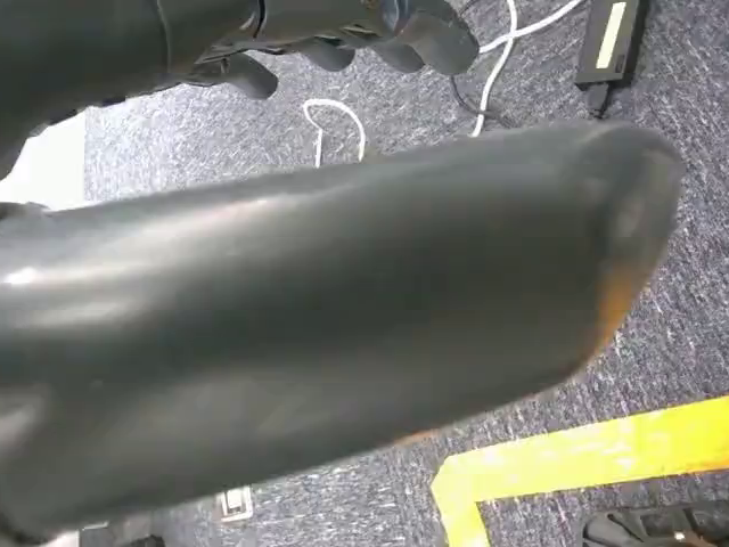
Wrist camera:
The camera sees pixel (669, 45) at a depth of 474 mm.
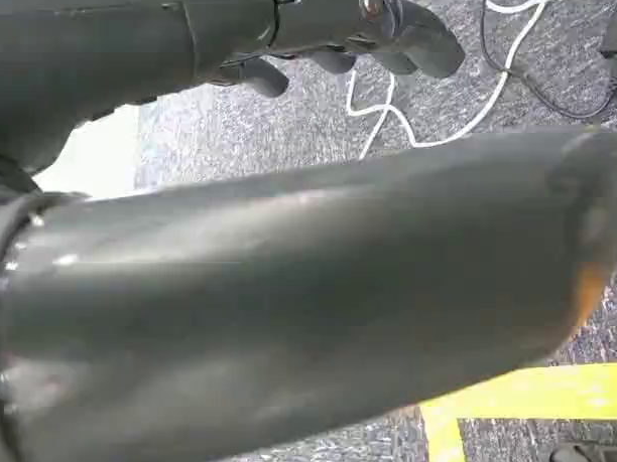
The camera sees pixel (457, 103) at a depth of 589 mm.
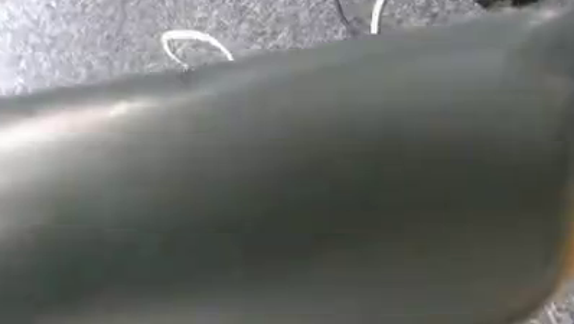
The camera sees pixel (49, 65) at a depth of 1076 mm.
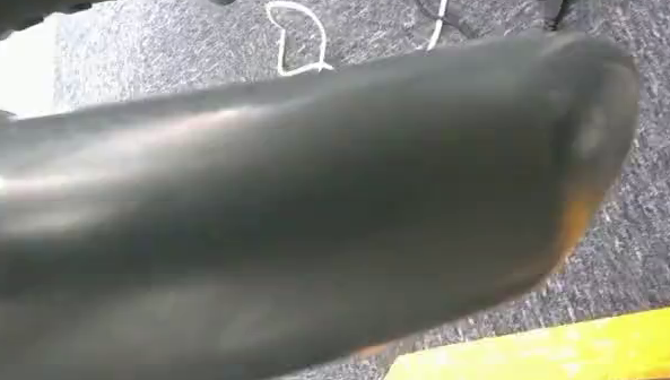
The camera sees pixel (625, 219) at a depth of 453 mm.
